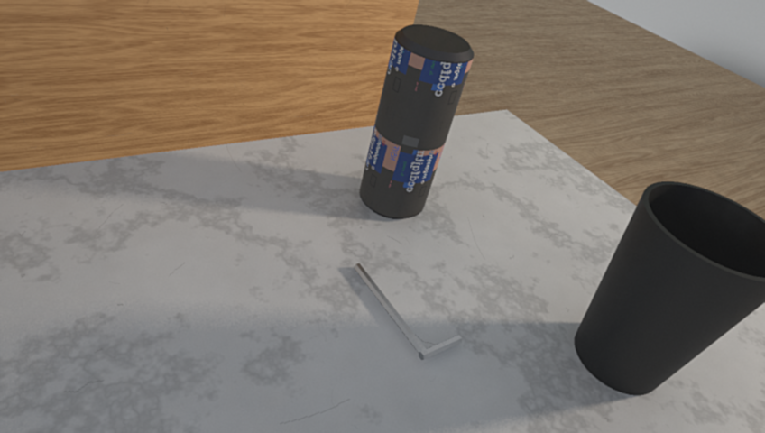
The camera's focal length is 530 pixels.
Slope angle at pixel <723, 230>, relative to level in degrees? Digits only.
84

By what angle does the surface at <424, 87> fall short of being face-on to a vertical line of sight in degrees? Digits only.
90

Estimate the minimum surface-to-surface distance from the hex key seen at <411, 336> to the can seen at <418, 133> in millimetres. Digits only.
57

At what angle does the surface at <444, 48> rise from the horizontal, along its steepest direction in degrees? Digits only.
1

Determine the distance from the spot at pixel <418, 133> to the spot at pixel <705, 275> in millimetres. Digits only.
185

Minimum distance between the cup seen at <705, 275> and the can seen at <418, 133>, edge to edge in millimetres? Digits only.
128

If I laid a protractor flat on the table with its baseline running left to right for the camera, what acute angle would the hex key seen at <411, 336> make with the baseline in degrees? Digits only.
57

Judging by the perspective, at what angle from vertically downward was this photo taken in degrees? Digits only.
53

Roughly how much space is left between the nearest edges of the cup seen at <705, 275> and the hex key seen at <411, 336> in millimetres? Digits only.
77

